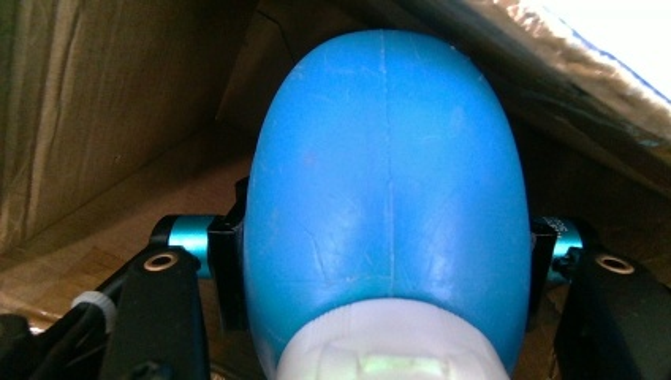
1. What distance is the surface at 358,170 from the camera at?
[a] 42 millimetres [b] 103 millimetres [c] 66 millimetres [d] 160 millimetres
c
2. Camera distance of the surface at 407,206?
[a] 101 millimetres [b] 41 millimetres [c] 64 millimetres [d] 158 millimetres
c
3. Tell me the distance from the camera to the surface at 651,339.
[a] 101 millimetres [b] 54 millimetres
b
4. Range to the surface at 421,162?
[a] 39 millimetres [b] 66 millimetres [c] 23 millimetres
b
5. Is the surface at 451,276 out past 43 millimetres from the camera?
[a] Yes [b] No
a
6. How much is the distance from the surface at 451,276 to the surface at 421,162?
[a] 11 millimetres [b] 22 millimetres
b
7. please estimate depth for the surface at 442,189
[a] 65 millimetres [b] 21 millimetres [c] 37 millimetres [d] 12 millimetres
a
